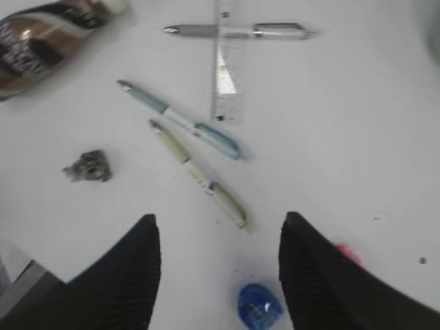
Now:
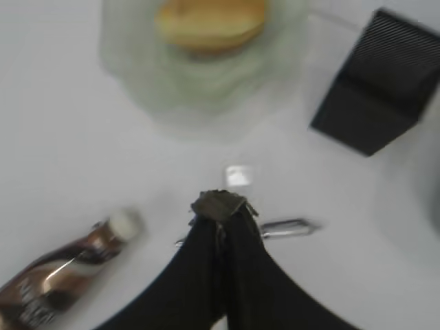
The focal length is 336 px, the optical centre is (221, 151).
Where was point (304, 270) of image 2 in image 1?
[289, 74]
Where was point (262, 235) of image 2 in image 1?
[253, 32]
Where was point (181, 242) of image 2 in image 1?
[170, 28]
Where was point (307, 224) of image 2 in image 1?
[302, 28]
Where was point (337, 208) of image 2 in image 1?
[336, 18]
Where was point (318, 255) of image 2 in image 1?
[306, 62]
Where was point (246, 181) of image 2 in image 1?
out of view
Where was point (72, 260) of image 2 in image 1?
[57, 15]
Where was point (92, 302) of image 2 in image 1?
[76, 77]
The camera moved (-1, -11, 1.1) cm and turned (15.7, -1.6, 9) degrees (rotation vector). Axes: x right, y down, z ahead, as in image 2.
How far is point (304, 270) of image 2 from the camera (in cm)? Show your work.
In image 1: (289, 74)
Lens distortion: small
With the camera's turn undone = (289, 74) rotated by (-15.7, 1.6, -9) degrees = (291, 157)
Parallax in y = 157 - 270 = -113 px
Pixels from centre = 157 - 151 = 6 px
Depth = (focal length * move down - pixels from centre * move ahead) / parallax = (336 * (-11) - 6 * 1.1) / (-113) = (-3696 - 6.6) / (-113) = -3702.6 / (-113) = 32.8 cm
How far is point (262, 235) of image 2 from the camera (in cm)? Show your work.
In image 1: (253, 32)
Lens distortion: small
With the camera's turn undone = (253, 32) rotated by (-15.7, 1.6, -9) degrees = (249, 124)
Parallax in y = 124 - 235 = -111 px
Pixels from centre = 124 - 151 = -27 px
Depth = (focal length * move down - pixels from centre * move ahead) / parallax = (336 * (-11) - (-27) * 1.1) / (-111) = (-3696 - (-29.7)) / (-111) = -3666.3 / (-111) = 33.0 cm
